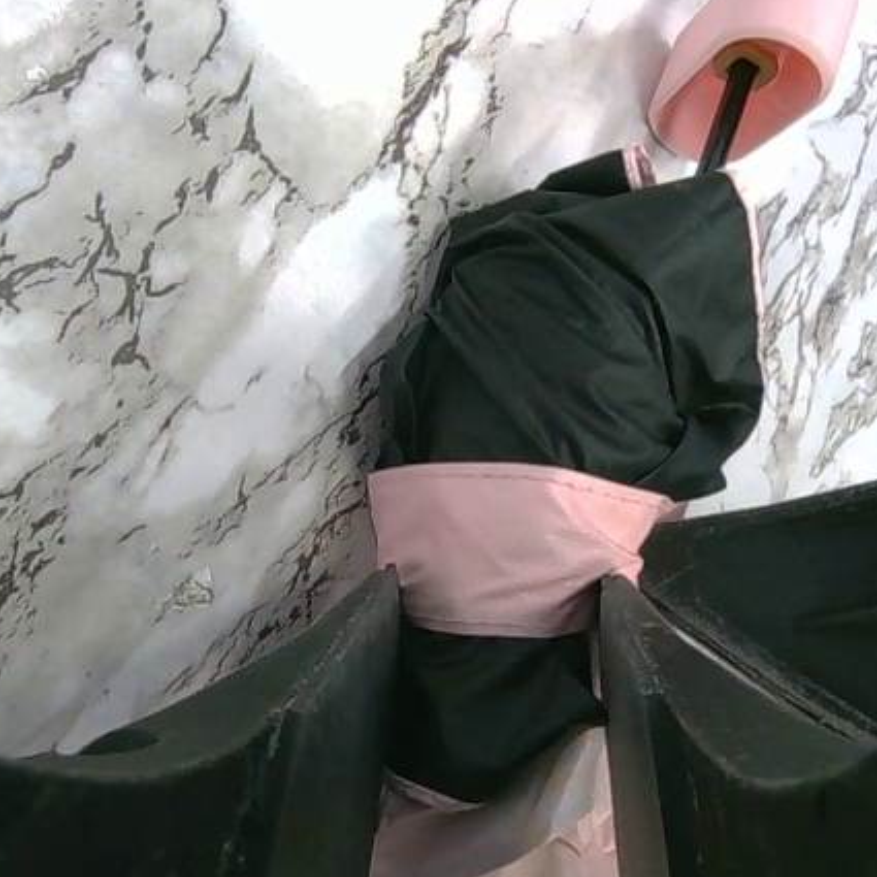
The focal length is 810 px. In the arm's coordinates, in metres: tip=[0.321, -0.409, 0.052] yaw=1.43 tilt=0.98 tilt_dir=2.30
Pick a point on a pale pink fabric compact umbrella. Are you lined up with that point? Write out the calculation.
Pale pink fabric compact umbrella: pixel (572, 393)
Going straight down, the gripper lands at: (499, 592)
Gap right in the picture: about 0.009 m
Gap up in the picture: about 0.037 m
Picture right, in the arm's axes = (cos(yaw), sin(yaw)) = (cos(1.43), sin(1.43)) = (0.140, 0.990)
Picture up, in the arm's axes = (-sin(yaw), cos(yaw)) = (-0.990, 0.140)
Move = gap right * picture right + gap up * picture up = 0.009 * (0.140, 0.990) + 0.037 * (-0.990, 0.140) = (-0.035, 0.014) m
New position = tip + move = (0.321, -0.409) + (-0.035, 0.014) = (0.286, -0.395) m
Distance to move = sqrt((-0.035)^2 + 0.014^2) = 0.038 m
Lined up (within 0.02 m)? 0.038 >= 0.02, so no
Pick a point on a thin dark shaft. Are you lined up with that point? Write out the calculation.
Thin dark shaft: pixel (741, 73)
Going straight down, the gripper lands at: (499, 592)
Gap right in the picture: about 0.079 m
Gap up in the picture: about 0.107 m
Picture right, in the arm's axes = (cos(yaw), sin(yaw)) = (cos(1.43), sin(1.43)) = (0.140, 0.990)
Picture up, in the arm's axes = (-sin(yaw), cos(yaw)) = (-0.990, 0.140)
Move = gap right * picture right + gap up * picture up = 0.079 * (0.140, 0.990) + 0.107 * (-0.990, 0.140) = (-0.095, 0.093) m
New position = tip + move = (0.321, -0.409) + (-0.095, 0.093) = (0.226, -0.316) m
Distance to move = sqrt((-0.095)^2 + 0.093^2) = 0.133 m
Lined up (within 0.02 m)? 0.133 >= 0.02, so no
